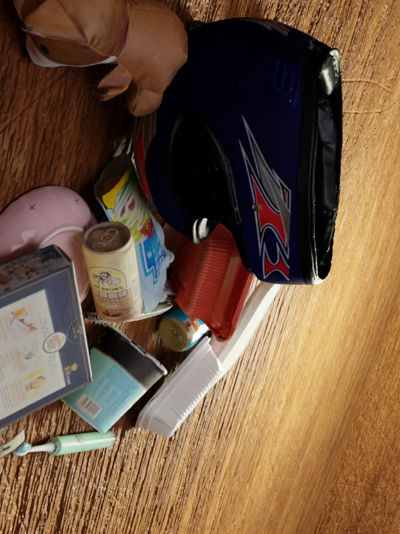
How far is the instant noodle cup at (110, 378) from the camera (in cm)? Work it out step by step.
Opposite edges: (139, 346), (81, 418)
Physical span across the line of sight ≈ 12.7 cm
Span in the image = √((139 - 81)² + (418 - 346)²) = 92 px
Focal length ≈ 680 px
Depth = focal length × physical span / span in the image = 680 × 12.7 / 92 = 93.9 cm
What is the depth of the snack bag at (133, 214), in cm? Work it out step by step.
Opposite edges: (108, 163), (163, 297)
Physical span across the line of sight ≈ 18.4 cm
Span in the image = √((163 - 108)² + (297 - 163)²) = 145 px
Depth = focal length × physical span / span in the image = 680 × 18.4 / 145 = 86.3 cm
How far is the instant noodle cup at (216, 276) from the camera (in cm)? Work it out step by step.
Opposite edges: (220, 224), (220, 341)
Physical span across the line of sight ≈ 17.1 cm
Span in the image = 341 - 224 = 117 px
Depth = focal length × physical span / span in the image = 680 × 17.1 / 117 = 99.4 cm
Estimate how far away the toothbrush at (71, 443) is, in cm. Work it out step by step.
Opposite edges: (13, 452), (115, 436)
Physical span across the line of sight ≈ 14.5 cm
Span in the image = √((115 - 13)² + (452 - 436)²) = 103 px
Depth = focal length × physical span / span in the image = 680 × 14.5 / 103 = 95.7 cm
